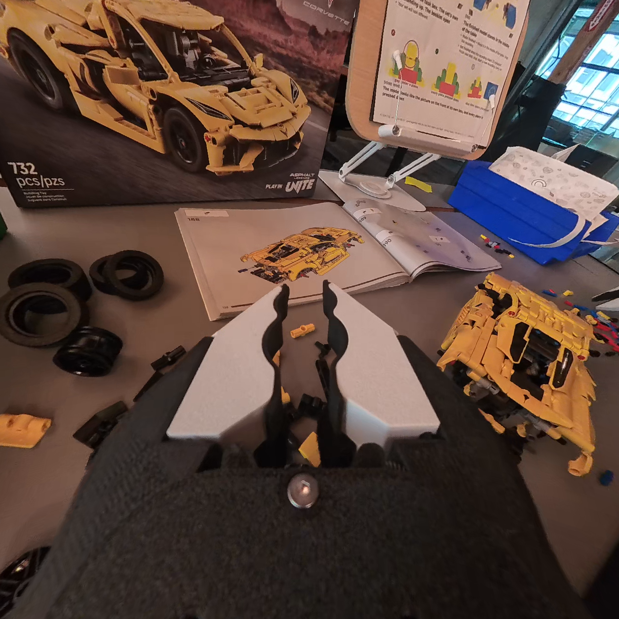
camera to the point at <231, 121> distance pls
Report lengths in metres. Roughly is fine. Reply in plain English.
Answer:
Along the camera's viewing axis, the point at <231, 121> is 0.32 metres out.
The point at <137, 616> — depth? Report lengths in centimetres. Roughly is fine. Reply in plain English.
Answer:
The range from the camera to the point at <137, 616> is 4 centimetres.
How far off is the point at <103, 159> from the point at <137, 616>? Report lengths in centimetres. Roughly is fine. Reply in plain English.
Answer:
The 3D distance between the point at <137, 616> and the point at <103, 159> comes to 37 centimetres.
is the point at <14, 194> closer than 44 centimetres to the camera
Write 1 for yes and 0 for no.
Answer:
1
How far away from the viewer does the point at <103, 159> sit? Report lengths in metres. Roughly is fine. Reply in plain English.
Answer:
The depth of the point at <103, 159> is 0.28 metres.
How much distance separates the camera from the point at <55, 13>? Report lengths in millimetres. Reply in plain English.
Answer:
Seen from the camera, the point at <55, 13> lies at a depth of 205 millimetres.
